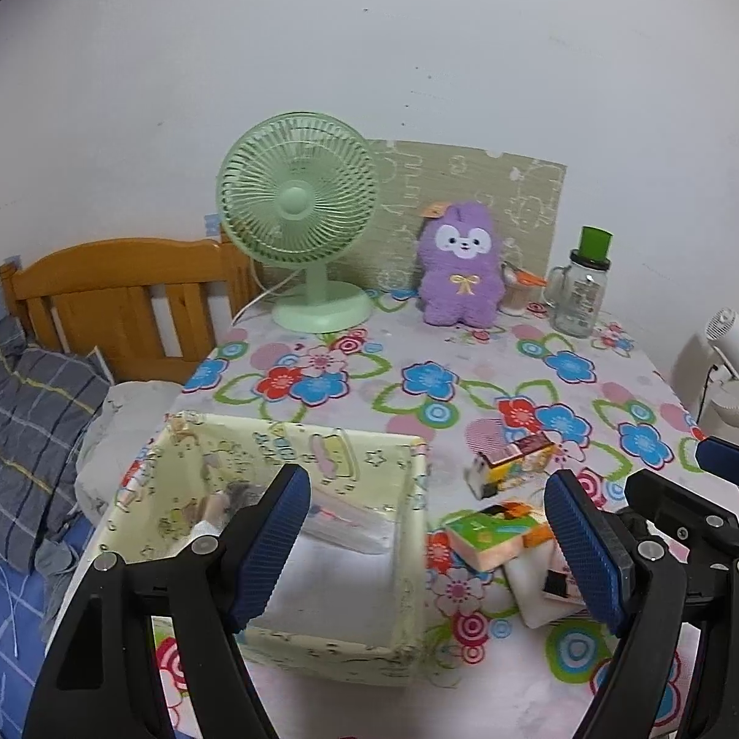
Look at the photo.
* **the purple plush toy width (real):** 13 centimetres
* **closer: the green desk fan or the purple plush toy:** The green desk fan
